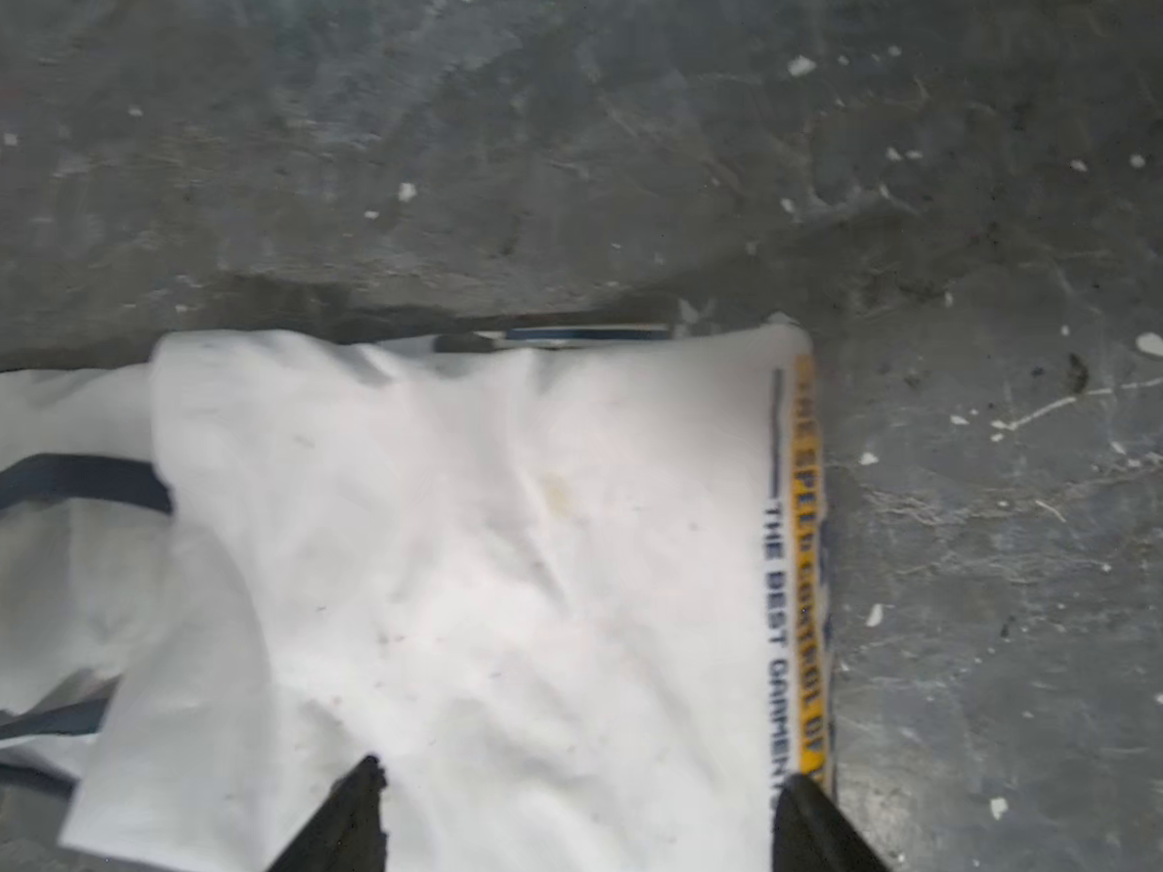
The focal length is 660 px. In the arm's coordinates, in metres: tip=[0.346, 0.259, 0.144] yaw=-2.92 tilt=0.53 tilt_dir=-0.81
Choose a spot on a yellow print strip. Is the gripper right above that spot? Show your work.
Yellow print strip: at (808, 570)
Spot straight below the gripper: (696, 599)
Offset right in the picture ≈ 0.032 m
Offset up in the picture ≈ 0.011 m
Picture right, in the arm's axes = (cos(yaw), sin(yaw)) = (cos(-2.92), sin(-2.92)) = (-0.976, -0.220)
Picture up, in the arm's axes = (-sin(yaw), cos(yaw)) = (0.220, -0.976)
Move = offset right · picture right + offset up · picture up = 0.032 · (-0.976, -0.220) + 0.011 · (0.220, -0.976) = (-0.029, -0.018) m
New position = tip + move = (0.346, 0.259) + (-0.029, -0.018) = (0.317, 0.241) m
Length of the move = √((-0.029)² + (-0.018)²) = 0.034 m
Lined up (within 0.02 m)? 0.034 ≥ 0.02, so no
